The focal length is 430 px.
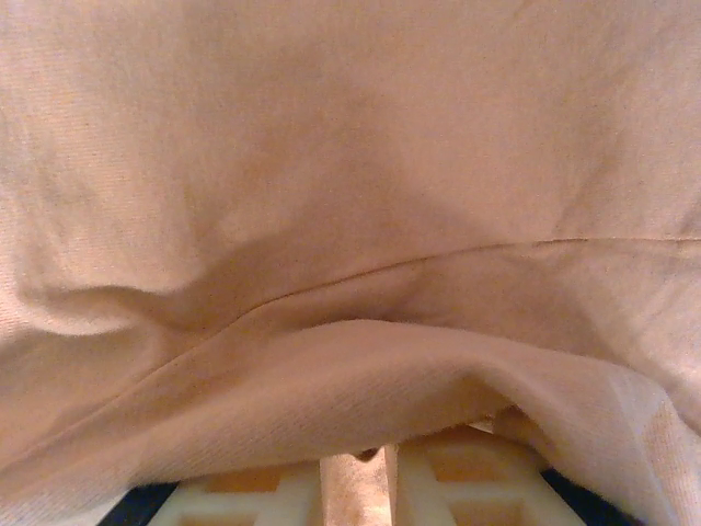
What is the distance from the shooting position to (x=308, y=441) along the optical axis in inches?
2.71

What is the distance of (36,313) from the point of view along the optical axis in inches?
3.65

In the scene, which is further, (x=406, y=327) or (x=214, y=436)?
(x=406, y=327)

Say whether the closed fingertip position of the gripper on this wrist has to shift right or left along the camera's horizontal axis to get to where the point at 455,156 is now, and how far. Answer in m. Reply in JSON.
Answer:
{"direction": "right", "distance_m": 0.021}

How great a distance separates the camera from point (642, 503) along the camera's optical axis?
6.2 cm

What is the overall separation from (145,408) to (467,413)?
6.7 centimetres

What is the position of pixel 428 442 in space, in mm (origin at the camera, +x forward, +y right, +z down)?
(73, 13, 31)

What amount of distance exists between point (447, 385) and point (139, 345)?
70 millimetres

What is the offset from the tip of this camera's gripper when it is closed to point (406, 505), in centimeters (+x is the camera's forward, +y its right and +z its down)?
(-2.7, 0.7, 0.2)

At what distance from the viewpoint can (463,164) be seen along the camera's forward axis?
92 millimetres

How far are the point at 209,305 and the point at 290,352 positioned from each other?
0.97 inches

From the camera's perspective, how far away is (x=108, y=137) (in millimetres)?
88

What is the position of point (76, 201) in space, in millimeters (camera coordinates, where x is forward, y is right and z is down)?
(90, -59, -13)

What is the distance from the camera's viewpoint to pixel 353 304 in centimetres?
9.5

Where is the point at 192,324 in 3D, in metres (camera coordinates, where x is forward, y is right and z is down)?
(0.100, -0.038, 0.015)

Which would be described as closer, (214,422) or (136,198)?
(214,422)

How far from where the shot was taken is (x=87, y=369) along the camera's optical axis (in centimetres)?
9.8

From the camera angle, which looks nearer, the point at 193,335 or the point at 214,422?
the point at 214,422

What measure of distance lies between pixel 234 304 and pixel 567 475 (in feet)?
0.24

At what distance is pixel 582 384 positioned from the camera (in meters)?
0.07

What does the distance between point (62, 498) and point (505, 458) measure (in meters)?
0.07

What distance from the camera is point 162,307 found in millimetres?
98

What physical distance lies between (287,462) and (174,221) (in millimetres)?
56

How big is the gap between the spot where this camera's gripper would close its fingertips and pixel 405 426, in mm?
24
